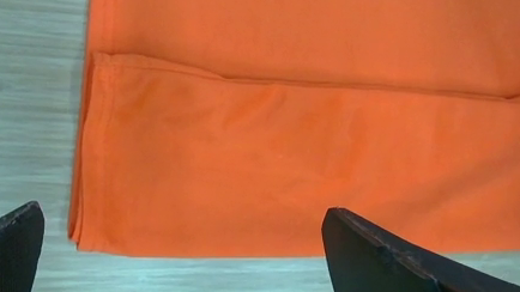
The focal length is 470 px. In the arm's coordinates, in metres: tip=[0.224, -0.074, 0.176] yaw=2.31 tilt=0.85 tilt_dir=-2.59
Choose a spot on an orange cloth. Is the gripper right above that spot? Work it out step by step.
Orange cloth: at (318, 38)
Where the gripper would land: (136, 172)
Error right in the image ≈ 0.128 m
Error up in the image ≈ 0.093 m
Image right, in the arm's axes = (cos(yaw), sin(yaw)) = (cos(2.31), sin(2.31)) = (-0.674, 0.739)
Image up, in the arm's axes = (-sin(yaw), cos(yaw)) = (-0.739, -0.674)
Move = error right × image right + error up × image up = 0.128 × (-0.674, 0.739) + 0.093 × (-0.739, -0.674) = (-0.155, 0.032) m
Target = tip + move = (0.224, -0.074) + (-0.155, 0.032) = (0.069, -0.042) m
Distance to move = √((-0.155)² + 0.032²) = 0.158 m
Lined up (within 0.02 m)? 0.158 ≥ 0.02, so no
